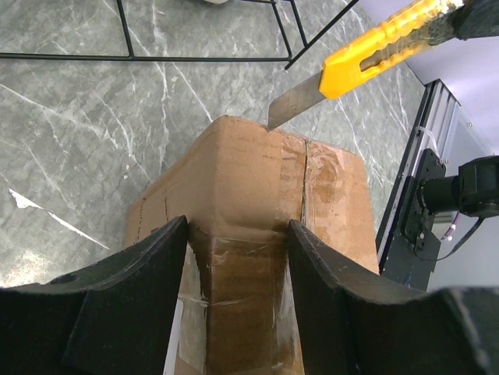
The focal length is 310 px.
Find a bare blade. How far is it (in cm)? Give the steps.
Pixel: (304, 95)
Edge pixels: (288, 91), (301, 111)
Apparent size = sqrt((301 - 288)^2 + (111 - 91)^2) = 24 px
Real size ≈ 1.1 cm
Distance = focal length * real size / apparent size = 310 * 1.1 / 24 = 14.2 cm
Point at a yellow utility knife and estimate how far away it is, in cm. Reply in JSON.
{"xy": [419, 26], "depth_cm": 11.2}
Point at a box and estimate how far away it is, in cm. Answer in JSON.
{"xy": [245, 179], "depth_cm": 13.6}
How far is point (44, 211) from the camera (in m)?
0.28
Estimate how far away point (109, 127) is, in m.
0.32
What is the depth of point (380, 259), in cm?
50.1
